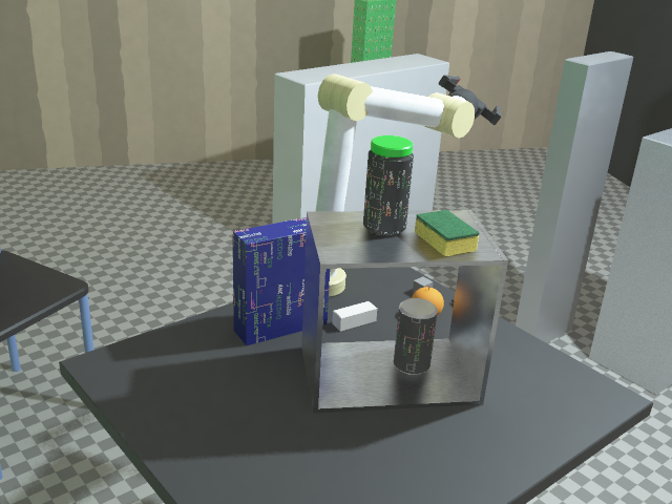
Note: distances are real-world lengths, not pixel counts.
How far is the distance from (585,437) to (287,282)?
0.570 meters

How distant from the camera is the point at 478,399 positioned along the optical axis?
127.7 cm

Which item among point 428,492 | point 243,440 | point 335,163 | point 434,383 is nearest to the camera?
point 428,492

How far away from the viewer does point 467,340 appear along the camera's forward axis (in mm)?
1328

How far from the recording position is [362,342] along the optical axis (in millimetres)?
1412

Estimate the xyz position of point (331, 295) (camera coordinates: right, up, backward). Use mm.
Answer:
(-10, -90, -1567)

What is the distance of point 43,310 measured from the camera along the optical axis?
84.56 inches

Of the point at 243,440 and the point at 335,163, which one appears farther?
the point at 335,163

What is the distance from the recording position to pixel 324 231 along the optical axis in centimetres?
121.3

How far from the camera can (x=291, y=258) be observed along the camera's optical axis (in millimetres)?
1365

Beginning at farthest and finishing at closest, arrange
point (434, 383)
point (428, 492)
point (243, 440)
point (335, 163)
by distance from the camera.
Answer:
point (335, 163) > point (434, 383) > point (243, 440) > point (428, 492)

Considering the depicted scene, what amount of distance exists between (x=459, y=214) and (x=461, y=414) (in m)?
0.335

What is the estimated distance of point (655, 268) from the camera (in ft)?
8.451

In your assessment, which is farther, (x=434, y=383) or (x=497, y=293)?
(x=434, y=383)

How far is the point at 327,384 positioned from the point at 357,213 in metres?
0.296

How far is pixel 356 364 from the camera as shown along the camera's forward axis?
53.07 inches

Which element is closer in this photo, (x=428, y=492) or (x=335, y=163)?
(x=428, y=492)

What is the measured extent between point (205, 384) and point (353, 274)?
49.1 cm

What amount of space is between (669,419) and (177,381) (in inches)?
76.49

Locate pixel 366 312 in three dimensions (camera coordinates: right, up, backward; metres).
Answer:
(0.060, -0.117, -1.471)

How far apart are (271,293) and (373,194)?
1.013 ft

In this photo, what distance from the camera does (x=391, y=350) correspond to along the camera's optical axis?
1.395m

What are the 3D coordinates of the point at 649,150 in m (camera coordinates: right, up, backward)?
(1.028, 0.332, -2.486)
